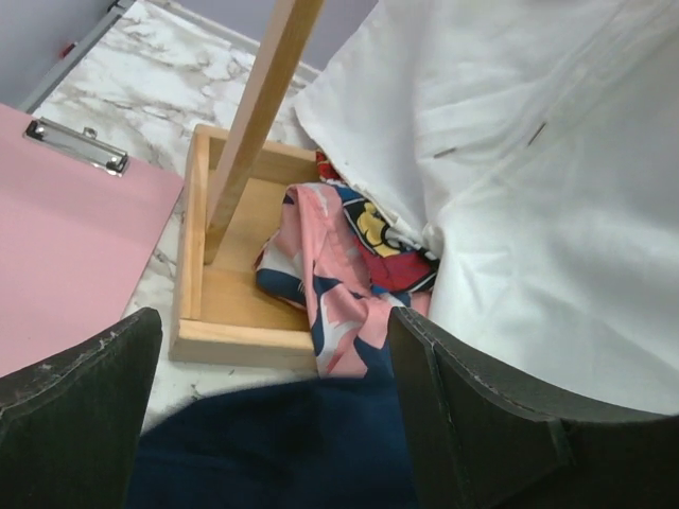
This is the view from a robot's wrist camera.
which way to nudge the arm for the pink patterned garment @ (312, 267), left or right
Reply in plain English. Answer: I'd say right.
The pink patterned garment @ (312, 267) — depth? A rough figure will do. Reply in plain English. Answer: The camera is 39 cm from the pink patterned garment @ (312, 267).
